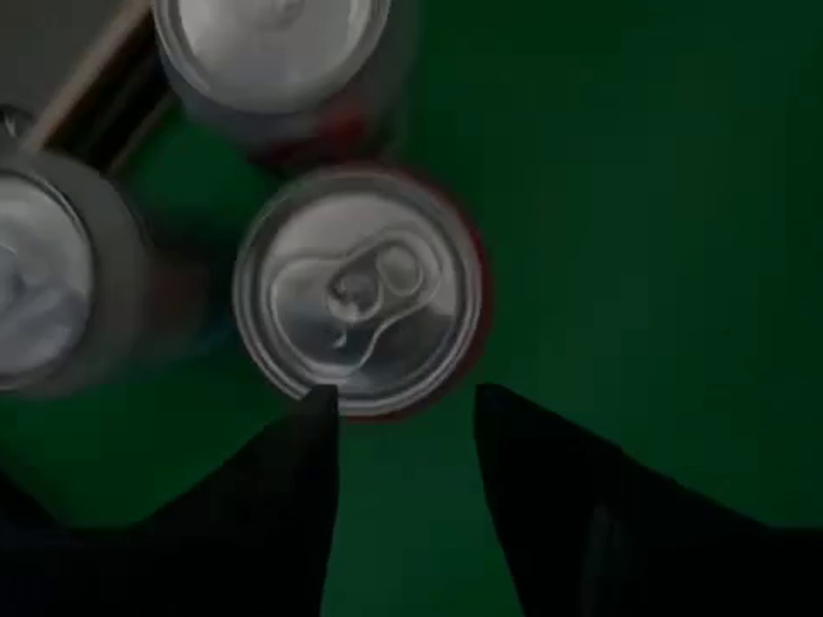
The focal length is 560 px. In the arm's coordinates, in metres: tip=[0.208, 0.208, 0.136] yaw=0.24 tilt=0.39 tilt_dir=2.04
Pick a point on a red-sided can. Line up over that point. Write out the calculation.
Red-sided can: at (360, 287)
Spot straight below the gripper: (402, 403)
Gap right in the image ≈ -0.009 m
Gap up in the image ≈ 0.026 m
Image right, in the arm's axes = (cos(yaw), sin(yaw)) = (cos(0.24), sin(0.24)) = (0.971, 0.238)
Image up, in the arm's axes = (-sin(yaw), cos(yaw)) = (-0.238, 0.971)
Move = gap right × image right + gap up × image up = -0.009 × (0.971, 0.238) + 0.026 × (-0.238, 0.971) = (-0.015, 0.023) m
Goal = tip + move = (0.208, 0.208) + (-0.015, 0.023) = (0.193, 0.231) m
Distance to move = √((-0.015)² + 0.023²) = 0.027 m
Lined up already (within 0.02 m)? 0.027 ≥ 0.02, so no
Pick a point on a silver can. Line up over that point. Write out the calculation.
Silver can: at (0, 273)
Spot straight below the gripper: (402, 403)
Gap right in the image ≈ -0.094 m
Gap up in the image ≈ 0.030 m
Image right, in the arm's axes = (cos(yaw), sin(yaw)) = (cos(0.24), sin(0.24)) = (0.971, 0.238)
Image up, in the arm's axes = (-sin(yaw), cos(yaw)) = (-0.238, 0.971)
Move = gap right × image right + gap up × image up = -0.094 × (0.971, 0.238) + 0.030 × (-0.238, 0.971) = (-0.098, 0.007) m
Goal = tip + move = (0.208, 0.208) + (-0.098, 0.007) = (0.110, 0.215) m
Distance to move = √((-0.098)² + 0.007²) = 0.098 m
Lined up already (within 0.02 m)? 0.098 ≥ 0.02, so no
